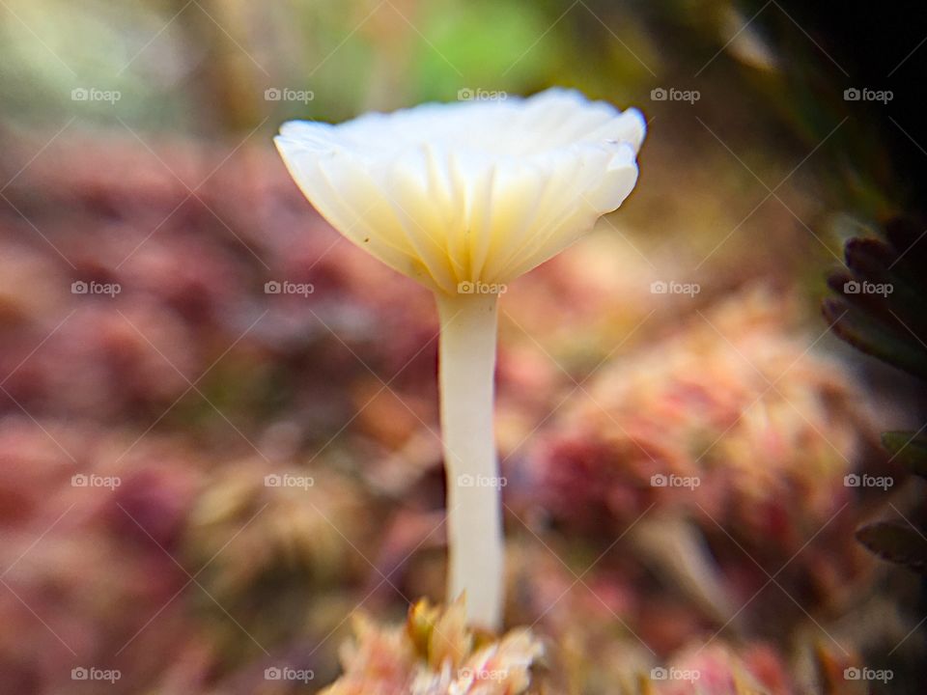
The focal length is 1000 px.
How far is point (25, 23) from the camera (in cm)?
5.7
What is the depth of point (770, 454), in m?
0.049
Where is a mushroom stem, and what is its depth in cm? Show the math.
Location: (470, 452)
Endpoints: (464, 295), (479, 623)
Size in pixels = √((479 − 464)² + (623 − 295)²) = 328 px
Actual size ≈ 1.4 cm
Distance = focal length × actual size / size in pixels = 1000 × 1.4 / 328 = 4.3 cm
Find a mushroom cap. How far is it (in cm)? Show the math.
Location: (469, 181)
Endpoints: (304, 190), (634, 170)
Size in pixels = √((634 − 304)² + (190 − 170)²) = 331 px
Actual size ≈ 1.3 cm
Distance = focal length × actual size / size in pixels = 1000 × 1.3 / 331 = 3.9 cm
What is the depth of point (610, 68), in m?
0.058
